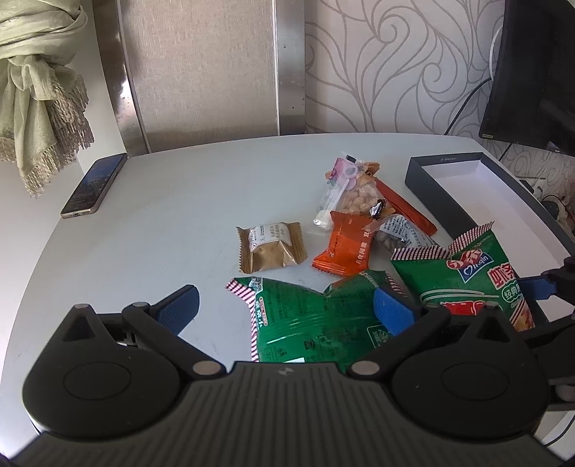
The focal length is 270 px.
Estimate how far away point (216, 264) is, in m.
0.259
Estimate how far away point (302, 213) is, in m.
0.310
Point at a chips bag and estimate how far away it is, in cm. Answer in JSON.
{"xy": [468, 274], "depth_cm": 15.8}
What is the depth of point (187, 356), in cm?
6.5
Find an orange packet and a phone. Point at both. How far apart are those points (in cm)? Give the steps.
Orange packet: pixel (346, 257), depth ~ 23.7 cm
Phone: pixel (86, 198), depth ~ 33.7 cm
Difference in the image plane ~ 37.5 cm
Depth difference = 33.7 - 23.7 = 10.0 cm
Total distance = sqrt(difference in the image plane**2 + depth difference**2) = sqrt(37.5**2 + 10.0**2) = 38.8 cm
